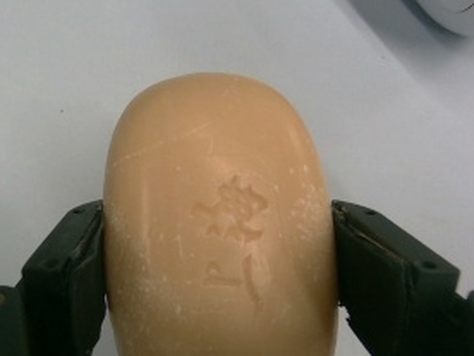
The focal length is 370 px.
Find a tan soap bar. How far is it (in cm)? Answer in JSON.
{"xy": [220, 258], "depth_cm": 7.6}
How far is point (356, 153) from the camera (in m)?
0.201
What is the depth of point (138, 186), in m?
0.082
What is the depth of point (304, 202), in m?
0.084
